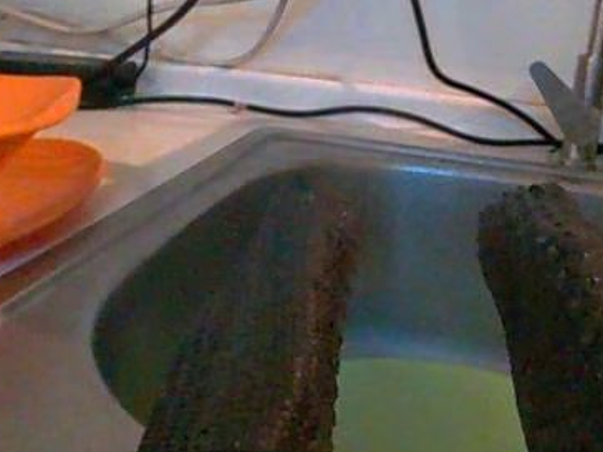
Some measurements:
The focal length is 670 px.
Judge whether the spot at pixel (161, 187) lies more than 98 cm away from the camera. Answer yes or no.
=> No.
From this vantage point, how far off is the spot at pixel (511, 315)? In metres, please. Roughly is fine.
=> 0.09 m.
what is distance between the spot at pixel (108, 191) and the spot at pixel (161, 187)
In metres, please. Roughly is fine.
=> 0.03 m.
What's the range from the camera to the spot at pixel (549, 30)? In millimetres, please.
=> 510 mm.
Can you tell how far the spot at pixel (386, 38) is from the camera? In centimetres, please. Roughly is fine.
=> 55 cm.
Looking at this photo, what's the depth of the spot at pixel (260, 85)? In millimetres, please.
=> 595 mm.
